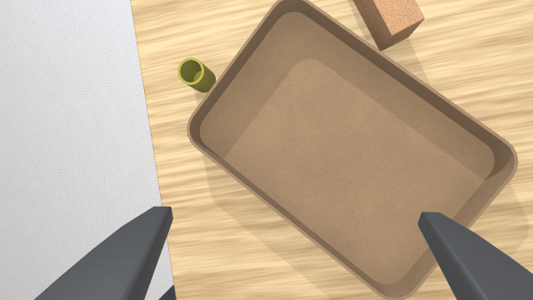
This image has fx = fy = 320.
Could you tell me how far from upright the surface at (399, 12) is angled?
approximately 90°
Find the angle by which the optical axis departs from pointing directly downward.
approximately 7°
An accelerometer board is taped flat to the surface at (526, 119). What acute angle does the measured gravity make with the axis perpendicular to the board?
approximately 0°
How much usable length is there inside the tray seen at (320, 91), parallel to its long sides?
approximately 0.338 m
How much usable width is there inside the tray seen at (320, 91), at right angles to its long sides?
approximately 0.224 m
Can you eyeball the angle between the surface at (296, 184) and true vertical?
approximately 90°
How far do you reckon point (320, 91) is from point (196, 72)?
approximately 0.174 m
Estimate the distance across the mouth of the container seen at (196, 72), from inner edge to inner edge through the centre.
approximately 0.028 m
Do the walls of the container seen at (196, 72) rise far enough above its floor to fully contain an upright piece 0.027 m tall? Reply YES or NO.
YES
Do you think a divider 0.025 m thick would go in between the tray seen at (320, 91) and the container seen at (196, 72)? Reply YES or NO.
NO
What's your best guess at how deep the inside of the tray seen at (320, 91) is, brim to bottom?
approximately 0.039 m
